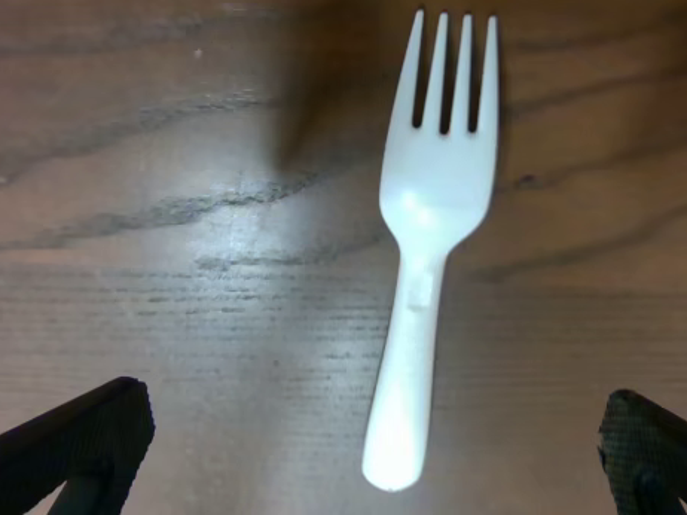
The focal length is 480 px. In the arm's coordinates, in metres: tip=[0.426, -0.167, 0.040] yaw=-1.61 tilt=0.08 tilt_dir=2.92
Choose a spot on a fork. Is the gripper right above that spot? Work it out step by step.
Fork: at (437, 179)
Spot straight below the gripper: (375, 281)
Gap right in the picture ≈ 0.015 m
Gap up in the picture ≈ 0.035 m
Picture right, in the arm's axes = (cos(yaw), sin(yaw)) = (cos(-1.61), sin(-1.61)) = (-0.039, -0.999)
Picture up, in the arm's axes = (-sin(yaw), cos(yaw)) = (0.999, -0.039)
Move = gap right * picture right + gap up * picture up = 0.015 * (-0.039, -0.999) + 0.035 * (0.999, -0.039) = (0.034, -0.016) m
Goal = tip + move = (0.426, -0.167) + (0.034, -0.016) = (0.460, -0.183) m
Distance to move = sqrt(0.034^2 + (-0.016)^2) = 0.038 m
Lined up (within 0.02 m)? 0.038 >= 0.02, so no
